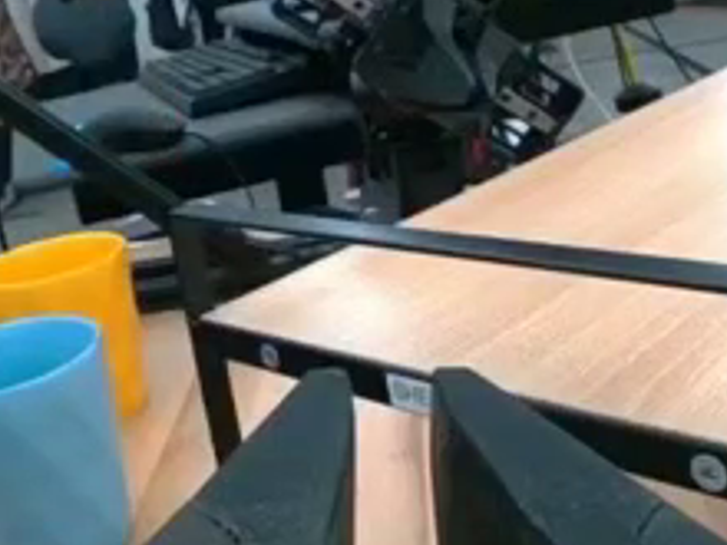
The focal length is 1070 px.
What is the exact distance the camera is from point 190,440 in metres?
0.582

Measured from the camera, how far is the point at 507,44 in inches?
23.79

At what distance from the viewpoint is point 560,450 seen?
0.087 m

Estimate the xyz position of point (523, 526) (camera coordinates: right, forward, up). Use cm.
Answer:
(1.1, 7.8, -1.8)

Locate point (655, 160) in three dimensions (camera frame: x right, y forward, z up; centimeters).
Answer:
(12.1, 45.5, 4.7)

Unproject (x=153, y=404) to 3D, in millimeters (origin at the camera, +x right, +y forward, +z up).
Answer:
(-124, 629, -77)

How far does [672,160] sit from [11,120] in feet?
1.508

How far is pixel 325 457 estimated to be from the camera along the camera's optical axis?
0.084 meters

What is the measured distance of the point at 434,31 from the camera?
556mm

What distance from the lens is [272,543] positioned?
0.228ft

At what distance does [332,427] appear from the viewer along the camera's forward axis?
0.091 m

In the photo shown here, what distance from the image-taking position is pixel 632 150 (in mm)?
480

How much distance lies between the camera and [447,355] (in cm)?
27.4
